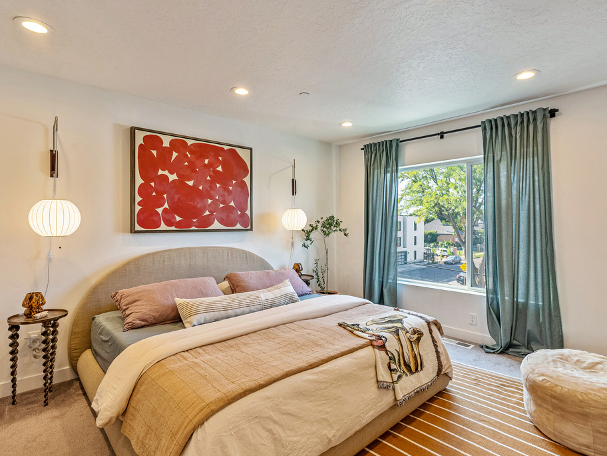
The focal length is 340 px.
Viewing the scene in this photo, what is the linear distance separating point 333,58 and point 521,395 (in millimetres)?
2851

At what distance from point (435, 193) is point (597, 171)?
1544 millimetres

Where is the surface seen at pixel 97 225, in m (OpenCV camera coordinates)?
(-1.78, -0.03, 2.98)

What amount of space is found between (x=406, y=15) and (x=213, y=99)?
1.94 meters

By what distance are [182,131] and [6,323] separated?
213cm

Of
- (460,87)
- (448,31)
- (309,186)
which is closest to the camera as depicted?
(448,31)

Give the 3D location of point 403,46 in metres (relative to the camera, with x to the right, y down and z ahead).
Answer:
(0.66, -1.19, 2.17)

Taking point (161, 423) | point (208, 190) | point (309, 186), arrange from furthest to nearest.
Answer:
point (309, 186), point (208, 190), point (161, 423)

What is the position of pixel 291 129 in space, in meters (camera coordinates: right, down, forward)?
(-0.14, -1.22, 4.14)

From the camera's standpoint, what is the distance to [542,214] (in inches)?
118

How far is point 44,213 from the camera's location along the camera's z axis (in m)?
2.55

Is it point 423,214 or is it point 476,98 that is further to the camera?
point 423,214

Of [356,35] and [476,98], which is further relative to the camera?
[476,98]

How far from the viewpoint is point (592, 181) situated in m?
2.79

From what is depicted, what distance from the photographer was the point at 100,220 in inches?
118

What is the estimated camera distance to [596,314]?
109 inches

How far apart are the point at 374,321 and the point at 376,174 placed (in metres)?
2.37

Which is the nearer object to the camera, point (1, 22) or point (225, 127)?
point (1, 22)

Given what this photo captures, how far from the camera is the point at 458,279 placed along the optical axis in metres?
3.82

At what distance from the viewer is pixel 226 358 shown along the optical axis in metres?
1.88

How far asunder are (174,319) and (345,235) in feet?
8.60

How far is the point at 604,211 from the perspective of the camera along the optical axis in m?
2.73

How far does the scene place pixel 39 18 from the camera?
1.95m
